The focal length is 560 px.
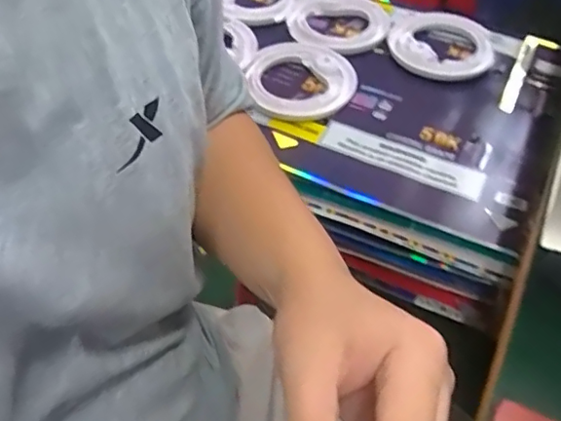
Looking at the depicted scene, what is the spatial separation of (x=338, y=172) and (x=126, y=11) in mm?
363

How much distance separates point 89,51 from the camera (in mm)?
240

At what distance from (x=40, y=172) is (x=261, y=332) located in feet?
1.260

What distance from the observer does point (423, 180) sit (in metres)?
0.591

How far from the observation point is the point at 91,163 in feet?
0.843

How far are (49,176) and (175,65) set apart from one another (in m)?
0.088

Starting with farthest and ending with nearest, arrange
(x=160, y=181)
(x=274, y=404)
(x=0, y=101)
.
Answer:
(x=274, y=404) → (x=160, y=181) → (x=0, y=101)

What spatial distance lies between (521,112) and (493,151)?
0.262 feet

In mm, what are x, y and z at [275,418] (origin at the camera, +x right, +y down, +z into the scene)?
(-5, 197, 529)

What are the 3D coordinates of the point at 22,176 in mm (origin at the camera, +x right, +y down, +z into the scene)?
(-106, -14, 231)

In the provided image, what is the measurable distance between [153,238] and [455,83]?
0.487 metres

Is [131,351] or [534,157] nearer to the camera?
[131,351]

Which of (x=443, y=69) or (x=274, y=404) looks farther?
(x=443, y=69)

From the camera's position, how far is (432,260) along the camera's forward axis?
58.6 centimetres

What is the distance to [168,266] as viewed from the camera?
0.322 meters

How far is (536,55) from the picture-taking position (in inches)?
28.72

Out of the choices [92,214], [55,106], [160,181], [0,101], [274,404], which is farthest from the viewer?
[274,404]

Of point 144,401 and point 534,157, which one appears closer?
point 144,401

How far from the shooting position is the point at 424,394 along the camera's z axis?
23.0 centimetres

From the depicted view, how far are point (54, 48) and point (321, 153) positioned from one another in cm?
40.8

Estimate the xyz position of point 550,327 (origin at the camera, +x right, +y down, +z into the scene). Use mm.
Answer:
(221, 96, 458)

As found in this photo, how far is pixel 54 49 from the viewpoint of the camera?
0.737 feet

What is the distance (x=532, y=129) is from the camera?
64.1cm
